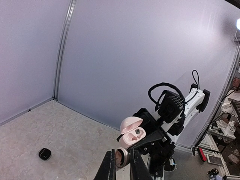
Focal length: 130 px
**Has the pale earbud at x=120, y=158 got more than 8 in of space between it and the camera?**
no

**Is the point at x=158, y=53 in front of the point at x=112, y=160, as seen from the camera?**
no

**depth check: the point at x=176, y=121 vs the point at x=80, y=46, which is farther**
Probably the point at x=80, y=46.

